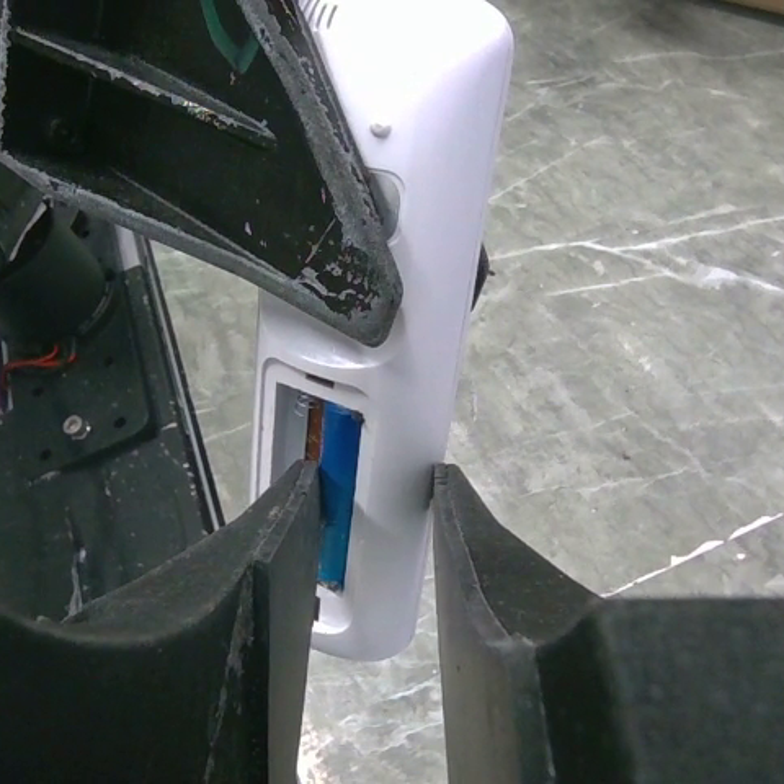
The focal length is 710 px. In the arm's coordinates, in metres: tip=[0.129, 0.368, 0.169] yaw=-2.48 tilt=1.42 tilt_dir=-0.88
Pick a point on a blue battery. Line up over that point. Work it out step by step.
Blue battery: at (340, 417)
Where the gripper would land: (375, 477)
Offset right in the image ≈ -0.004 m
Offset up in the image ≈ 0.007 m
Image right, in the arm's axes = (cos(yaw), sin(yaw)) = (cos(-2.48), sin(-2.48)) = (-0.789, -0.614)
Image up, in the arm's axes = (-sin(yaw), cos(yaw)) = (0.614, -0.789)
Move = offset right × image right + offset up × image up = -0.004 × (-0.789, -0.614) + 0.007 × (0.614, -0.789) = (0.007, -0.003) m
New position = tip + move = (0.129, 0.368) + (0.007, -0.003) = (0.136, 0.365) m
Length of the move = √(0.007² + (-0.003)²) = 0.008 m
Lined up before the move (within 0.02 m)? 0.008 < 0.02, so yes
